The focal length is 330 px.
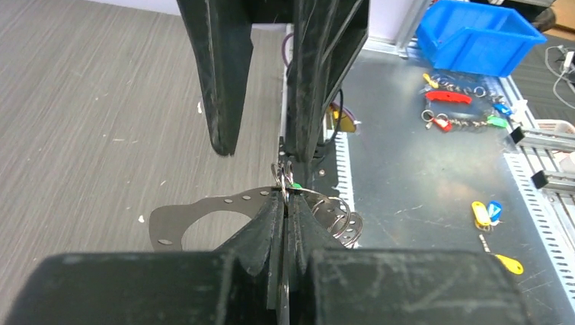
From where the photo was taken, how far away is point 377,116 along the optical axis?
67.8 centimetres

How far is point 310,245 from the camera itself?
3.37 inches

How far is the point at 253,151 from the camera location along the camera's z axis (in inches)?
22.61

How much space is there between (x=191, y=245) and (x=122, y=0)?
631 millimetres

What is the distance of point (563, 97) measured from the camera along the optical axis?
2.378 meters

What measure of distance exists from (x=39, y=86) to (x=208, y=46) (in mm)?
625

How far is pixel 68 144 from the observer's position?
0.522 metres

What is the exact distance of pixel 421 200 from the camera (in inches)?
22.44

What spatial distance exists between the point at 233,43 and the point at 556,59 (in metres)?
3.552

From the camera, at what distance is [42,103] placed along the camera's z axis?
0.560 m

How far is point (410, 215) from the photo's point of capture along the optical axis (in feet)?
1.799

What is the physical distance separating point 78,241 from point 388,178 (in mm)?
491

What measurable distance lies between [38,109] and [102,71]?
0.133 meters

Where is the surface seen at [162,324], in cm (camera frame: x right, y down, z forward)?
(-1.1, 1.5, 3.0)

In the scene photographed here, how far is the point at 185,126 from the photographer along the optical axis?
0.581 m

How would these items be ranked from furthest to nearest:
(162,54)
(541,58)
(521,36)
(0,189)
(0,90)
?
(541,58) > (521,36) > (162,54) > (0,90) > (0,189)

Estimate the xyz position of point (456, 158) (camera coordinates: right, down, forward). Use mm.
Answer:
(333, -8, 643)

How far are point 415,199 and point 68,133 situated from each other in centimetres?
59.1

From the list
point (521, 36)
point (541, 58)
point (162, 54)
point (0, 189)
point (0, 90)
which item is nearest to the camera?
point (0, 189)

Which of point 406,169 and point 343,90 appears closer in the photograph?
point 406,169

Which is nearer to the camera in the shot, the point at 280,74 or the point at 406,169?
the point at 406,169

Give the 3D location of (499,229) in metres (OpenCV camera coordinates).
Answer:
(0.366, 0.115, 0.562)

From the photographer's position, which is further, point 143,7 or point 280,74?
point 143,7
